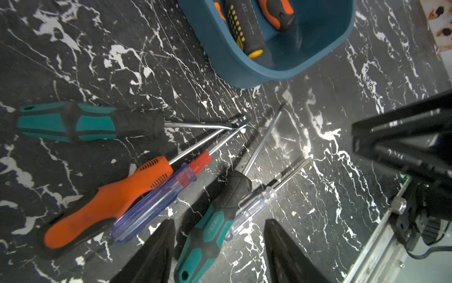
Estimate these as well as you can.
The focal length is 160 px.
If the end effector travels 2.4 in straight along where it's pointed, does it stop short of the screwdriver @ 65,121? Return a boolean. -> false
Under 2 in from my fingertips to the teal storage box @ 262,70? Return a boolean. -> false
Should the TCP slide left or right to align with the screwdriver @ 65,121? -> Easy: left.
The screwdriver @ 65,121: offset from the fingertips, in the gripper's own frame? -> Shift 4.3 in to the left, 1.9 in up and 1.7 in forward.
